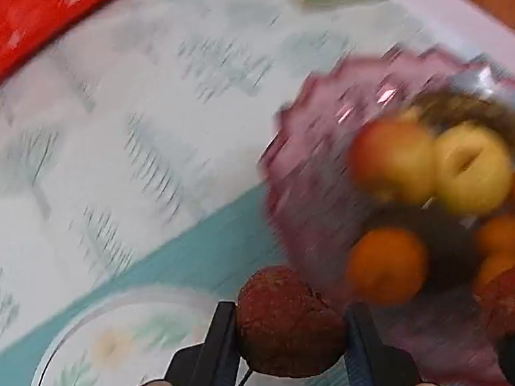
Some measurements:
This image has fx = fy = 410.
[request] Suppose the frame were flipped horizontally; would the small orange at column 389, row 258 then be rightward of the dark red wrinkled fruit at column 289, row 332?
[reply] no
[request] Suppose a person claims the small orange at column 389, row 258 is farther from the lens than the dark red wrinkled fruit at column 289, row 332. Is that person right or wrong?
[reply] right
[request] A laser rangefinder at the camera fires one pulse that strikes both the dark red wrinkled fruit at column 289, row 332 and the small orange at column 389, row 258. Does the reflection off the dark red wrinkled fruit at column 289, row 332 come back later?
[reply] no
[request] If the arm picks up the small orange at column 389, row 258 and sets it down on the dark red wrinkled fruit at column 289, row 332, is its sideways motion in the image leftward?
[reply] yes
